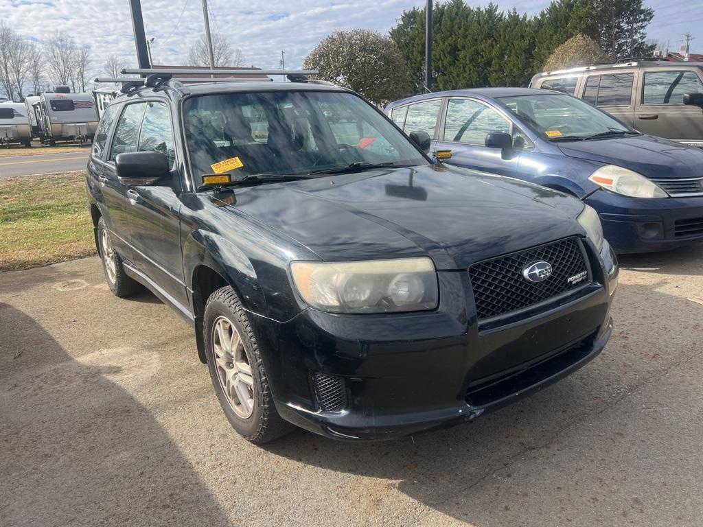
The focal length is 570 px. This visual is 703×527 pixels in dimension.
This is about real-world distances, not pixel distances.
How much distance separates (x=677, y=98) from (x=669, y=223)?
3.86 meters

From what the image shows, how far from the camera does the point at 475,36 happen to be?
33938 mm

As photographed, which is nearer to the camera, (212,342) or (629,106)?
(212,342)

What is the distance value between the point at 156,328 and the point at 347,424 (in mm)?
2620

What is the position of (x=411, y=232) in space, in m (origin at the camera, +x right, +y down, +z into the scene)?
(0.25, -0.13, 2.34)

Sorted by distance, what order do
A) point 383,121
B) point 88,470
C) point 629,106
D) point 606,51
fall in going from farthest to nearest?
1. point 606,51
2. point 629,106
3. point 383,121
4. point 88,470

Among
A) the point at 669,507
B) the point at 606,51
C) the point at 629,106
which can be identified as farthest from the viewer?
the point at 606,51

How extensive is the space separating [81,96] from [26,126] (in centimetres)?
323

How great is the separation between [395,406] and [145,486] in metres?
1.21

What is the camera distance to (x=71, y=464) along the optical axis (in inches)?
106

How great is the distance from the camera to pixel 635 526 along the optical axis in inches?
83.0

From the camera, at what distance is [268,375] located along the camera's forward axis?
2.37m

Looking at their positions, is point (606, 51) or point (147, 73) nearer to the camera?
point (147, 73)

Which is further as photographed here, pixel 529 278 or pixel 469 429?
pixel 469 429

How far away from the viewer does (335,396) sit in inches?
87.0

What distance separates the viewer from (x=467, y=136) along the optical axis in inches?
243

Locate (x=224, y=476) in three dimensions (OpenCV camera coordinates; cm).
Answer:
(-57, 96, 255)

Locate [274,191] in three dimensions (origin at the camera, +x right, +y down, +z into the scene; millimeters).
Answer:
(-395, -374, 2926)

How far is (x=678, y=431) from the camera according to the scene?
8.77ft

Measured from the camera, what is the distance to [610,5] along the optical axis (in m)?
35.7

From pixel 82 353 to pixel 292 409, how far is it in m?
2.31

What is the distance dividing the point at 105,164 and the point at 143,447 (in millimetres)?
2676

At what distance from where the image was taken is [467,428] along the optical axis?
111 inches
